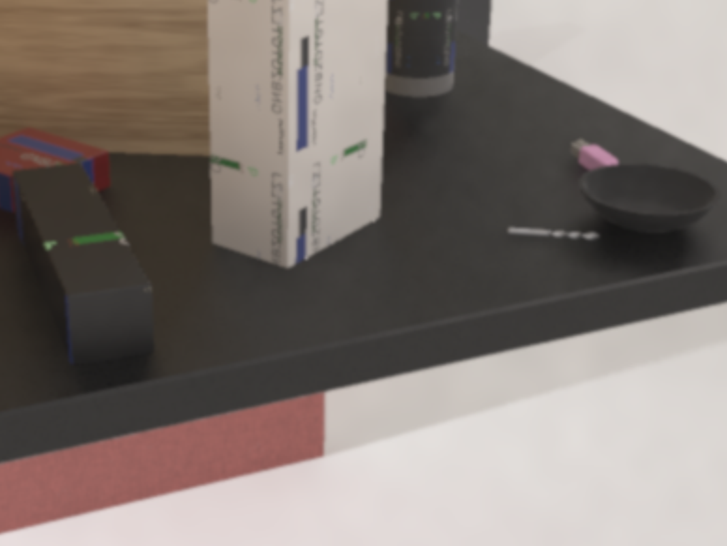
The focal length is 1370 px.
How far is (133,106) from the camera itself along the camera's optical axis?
0.98 m

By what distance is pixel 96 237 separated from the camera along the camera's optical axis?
2.476 ft

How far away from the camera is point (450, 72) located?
1.13 metres

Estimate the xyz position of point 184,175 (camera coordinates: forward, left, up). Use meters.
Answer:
(0.953, 0.125, 0.068)

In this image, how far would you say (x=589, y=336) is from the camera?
215.2 centimetres

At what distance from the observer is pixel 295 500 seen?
173.2cm

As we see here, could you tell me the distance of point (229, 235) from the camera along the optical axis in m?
0.84

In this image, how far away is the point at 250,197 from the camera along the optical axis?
0.82 meters

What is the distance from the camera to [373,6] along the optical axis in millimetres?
822

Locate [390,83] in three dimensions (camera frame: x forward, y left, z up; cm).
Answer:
(112.5, -2.2, 15.5)

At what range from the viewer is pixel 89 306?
2.281 ft
